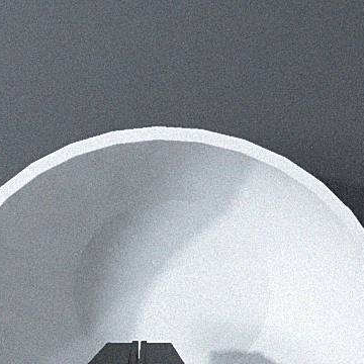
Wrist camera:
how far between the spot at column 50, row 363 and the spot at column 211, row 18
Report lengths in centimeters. 12.0 cm.
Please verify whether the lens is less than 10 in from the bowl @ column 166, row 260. Yes.
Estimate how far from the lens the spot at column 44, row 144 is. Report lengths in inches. 6.7 in.
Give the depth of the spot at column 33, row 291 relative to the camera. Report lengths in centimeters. 16.7 cm.
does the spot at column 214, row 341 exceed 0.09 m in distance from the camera Yes.
